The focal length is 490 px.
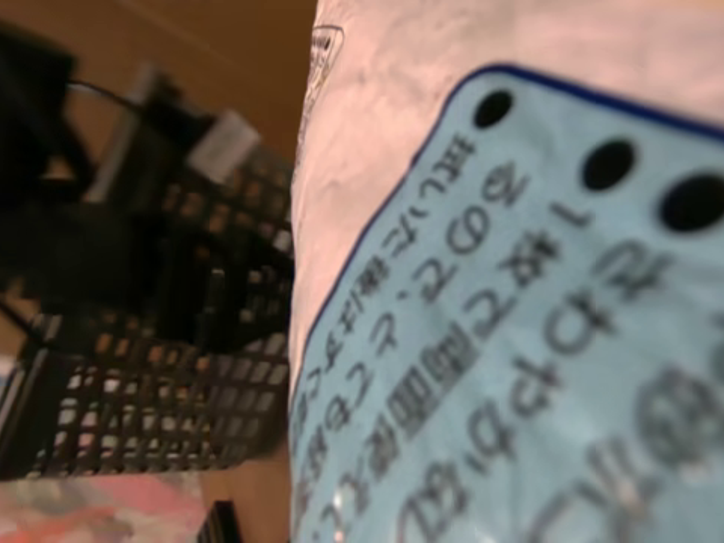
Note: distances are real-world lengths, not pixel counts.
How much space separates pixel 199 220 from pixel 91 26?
520 millimetres

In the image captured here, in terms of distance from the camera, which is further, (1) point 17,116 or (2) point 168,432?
(2) point 168,432

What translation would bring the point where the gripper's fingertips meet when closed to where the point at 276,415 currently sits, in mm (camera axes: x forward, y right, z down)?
(486, -105, 134)

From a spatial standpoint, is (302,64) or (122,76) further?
(302,64)

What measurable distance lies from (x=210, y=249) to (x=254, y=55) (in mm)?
691

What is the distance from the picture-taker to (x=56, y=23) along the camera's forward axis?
736mm

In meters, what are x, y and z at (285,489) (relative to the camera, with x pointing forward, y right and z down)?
(0.567, -0.086, 0.250)

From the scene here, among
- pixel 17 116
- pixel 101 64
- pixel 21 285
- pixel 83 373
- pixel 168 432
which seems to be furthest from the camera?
pixel 101 64

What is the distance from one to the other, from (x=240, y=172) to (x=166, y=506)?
0.929m

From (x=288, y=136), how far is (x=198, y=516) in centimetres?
85.5

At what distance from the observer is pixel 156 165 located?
1.282 feet

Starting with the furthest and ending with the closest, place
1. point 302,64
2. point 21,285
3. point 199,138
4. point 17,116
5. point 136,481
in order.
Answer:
point 136,481 > point 302,64 > point 199,138 > point 21,285 > point 17,116

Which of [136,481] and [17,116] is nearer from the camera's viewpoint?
[17,116]

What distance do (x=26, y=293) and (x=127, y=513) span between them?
101.9 cm

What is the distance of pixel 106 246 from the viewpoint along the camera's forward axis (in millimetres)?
258

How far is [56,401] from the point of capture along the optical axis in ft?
1.464

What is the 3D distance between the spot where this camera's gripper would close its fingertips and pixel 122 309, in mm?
217

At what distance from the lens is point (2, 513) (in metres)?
0.969

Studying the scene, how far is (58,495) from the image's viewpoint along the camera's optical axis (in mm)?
1001

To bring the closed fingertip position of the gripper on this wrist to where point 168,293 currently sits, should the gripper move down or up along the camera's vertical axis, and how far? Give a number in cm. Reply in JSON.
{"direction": "up", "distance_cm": 2.3}

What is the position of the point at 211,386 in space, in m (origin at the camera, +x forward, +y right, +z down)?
(0.522, -0.155, 0.120)

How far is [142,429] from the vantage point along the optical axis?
1.667 feet

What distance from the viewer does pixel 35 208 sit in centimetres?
24.4

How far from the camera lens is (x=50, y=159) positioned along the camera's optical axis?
24.1 cm

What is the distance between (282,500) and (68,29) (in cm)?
72.4

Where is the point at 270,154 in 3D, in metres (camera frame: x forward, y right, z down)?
(0.492, -0.089, -0.116)
